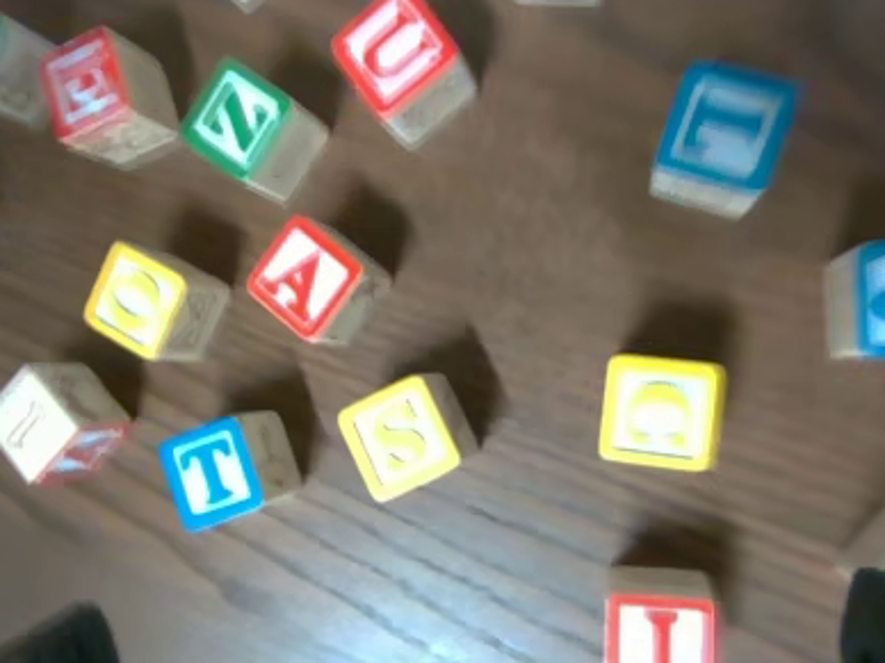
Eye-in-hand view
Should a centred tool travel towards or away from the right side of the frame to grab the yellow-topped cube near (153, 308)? Away from.
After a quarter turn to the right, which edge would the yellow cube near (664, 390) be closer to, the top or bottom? Bottom.
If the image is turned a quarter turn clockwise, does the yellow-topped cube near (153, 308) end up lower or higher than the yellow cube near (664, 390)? Higher.
